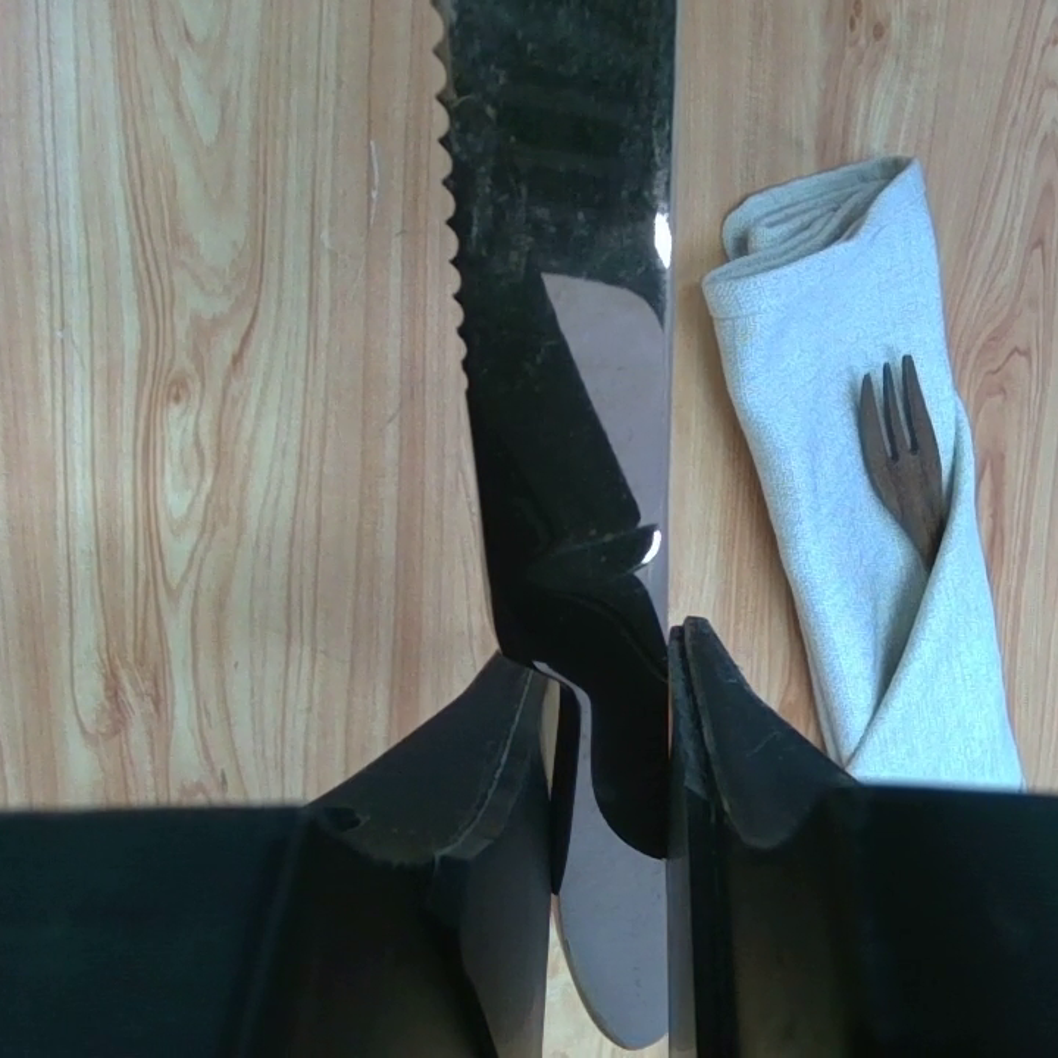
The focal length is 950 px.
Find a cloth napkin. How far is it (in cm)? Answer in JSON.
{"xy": [823, 291], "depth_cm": 26.2}
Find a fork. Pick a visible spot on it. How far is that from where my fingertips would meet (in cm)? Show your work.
Where the fingertips would meet: pixel (601, 635), depth ≈ 14.9 cm
Fork: pixel (901, 435), depth ≈ 29.6 cm
Ahead = object depth − fingertip depth = 29.6 − 14.9 = 14.7 cm
Right of the fingertips ≈ 9.3 cm
Down from the fingertips ≈ -4.5 cm
Total distance = √(ahead² + right² + down²) = √(14.7² + 9.3² + (-4.5)²) = 18.0 cm
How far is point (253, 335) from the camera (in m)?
0.211
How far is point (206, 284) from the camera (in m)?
0.204
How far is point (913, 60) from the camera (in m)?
0.304
